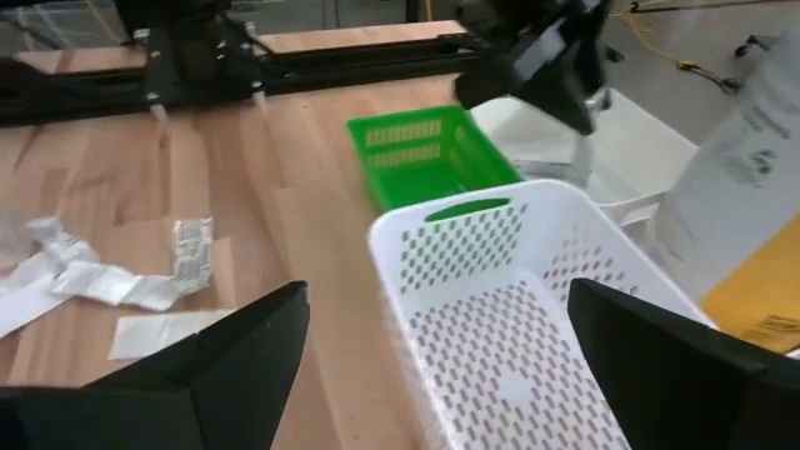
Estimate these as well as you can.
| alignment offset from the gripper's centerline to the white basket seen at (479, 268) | Right by 44 millimetres; down by 82 millimetres. |
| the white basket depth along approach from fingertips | 180 millimetres. |
